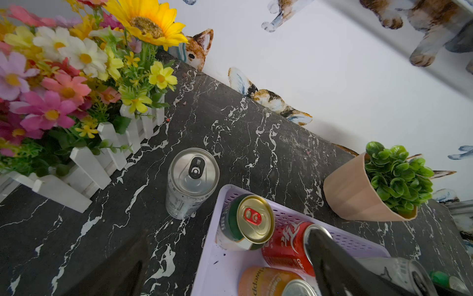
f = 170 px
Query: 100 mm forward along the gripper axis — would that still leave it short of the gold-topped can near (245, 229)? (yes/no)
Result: no
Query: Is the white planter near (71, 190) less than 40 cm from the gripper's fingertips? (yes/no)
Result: yes
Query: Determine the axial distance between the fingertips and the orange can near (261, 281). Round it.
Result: The orange can near (261, 281) is 2 in ahead.
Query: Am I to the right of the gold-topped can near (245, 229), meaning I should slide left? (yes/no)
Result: no
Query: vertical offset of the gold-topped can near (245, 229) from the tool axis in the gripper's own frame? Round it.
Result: Move the gripper 4 in down.
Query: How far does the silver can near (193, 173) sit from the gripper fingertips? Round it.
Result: About 4 in.
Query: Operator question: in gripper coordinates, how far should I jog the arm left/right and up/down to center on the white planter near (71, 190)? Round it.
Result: Go 7 in left and 2 in down.
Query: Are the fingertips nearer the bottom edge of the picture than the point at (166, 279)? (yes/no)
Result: No.
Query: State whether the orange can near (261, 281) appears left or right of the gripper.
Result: From what I can see, right.
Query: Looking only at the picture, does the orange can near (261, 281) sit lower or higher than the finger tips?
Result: In the picture, the orange can near (261, 281) appears lower than the finger tips.
